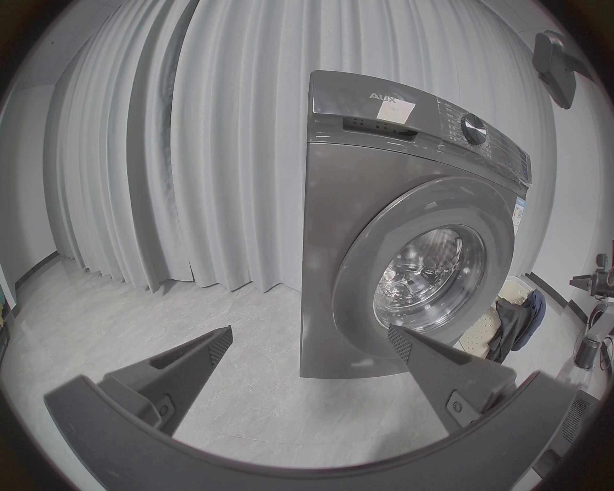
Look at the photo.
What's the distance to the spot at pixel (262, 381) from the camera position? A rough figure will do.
50cm
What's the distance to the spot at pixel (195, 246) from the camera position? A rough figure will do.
84cm
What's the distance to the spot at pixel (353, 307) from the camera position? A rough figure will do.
31cm
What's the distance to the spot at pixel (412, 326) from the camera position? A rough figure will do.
38cm
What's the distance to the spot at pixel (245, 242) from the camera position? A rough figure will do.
90cm
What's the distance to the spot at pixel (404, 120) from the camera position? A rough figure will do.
19cm
